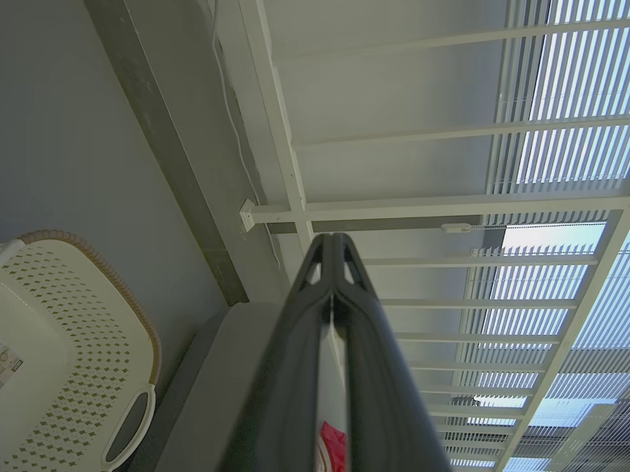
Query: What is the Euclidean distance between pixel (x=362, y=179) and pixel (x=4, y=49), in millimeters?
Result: 873
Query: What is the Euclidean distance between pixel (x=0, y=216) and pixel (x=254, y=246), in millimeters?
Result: 625
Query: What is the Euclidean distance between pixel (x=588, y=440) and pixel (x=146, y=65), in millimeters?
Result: 2657
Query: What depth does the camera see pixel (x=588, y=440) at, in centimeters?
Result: 175.4
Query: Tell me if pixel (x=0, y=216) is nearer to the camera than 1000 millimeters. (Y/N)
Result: Y
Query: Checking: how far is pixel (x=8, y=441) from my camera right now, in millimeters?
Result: 392
